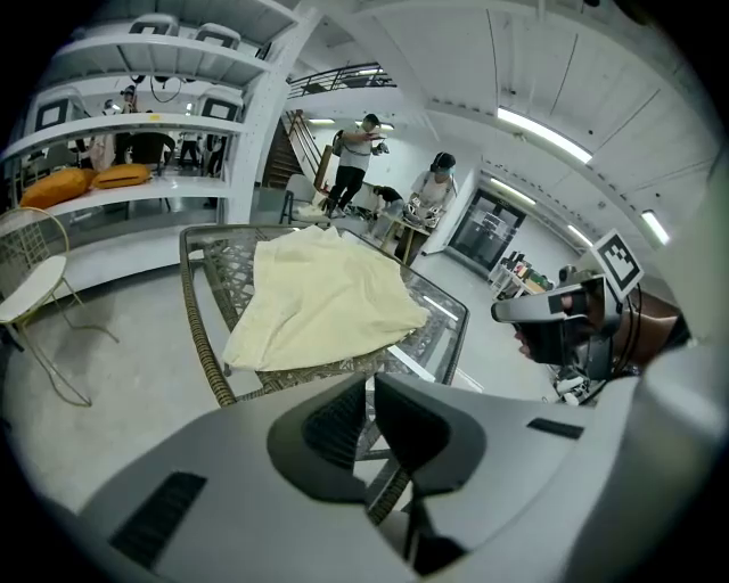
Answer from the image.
What margin of depth does the point at (x=289, y=210) have over the point at (x=351, y=237)? Use a full sentence.
Answer:
The depth of the point at (x=289, y=210) minus the depth of the point at (x=351, y=237) comes out to 68.2cm.
Not the pixel distance, the real one: how far is the point at (x=351, y=237) from the point at (x=360, y=387)? Use a full sentence.
Answer:
The point at (x=351, y=237) and the point at (x=360, y=387) sit about 68.7cm from each other.
Where along the depth axis is the point at (x=360, y=387), counting from the camera? Use a full sentence.
Answer:
The distance between the camera and the point at (x=360, y=387) comes out to 9.3cm.
From the point at (x=301, y=347), how far is the point at (x=227, y=211)? Use a full sentence.
Answer:
The point at (x=301, y=347) and the point at (x=227, y=211) are 156.7cm apart.
Roughly how far is the point at (x=433, y=249) from the point at (x=289, y=210) in the actual scene? Use a full sentence.
Answer:
Measured in 3D, the distance from the point at (x=433, y=249) to the point at (x=289, y=210) is 406.2cm.
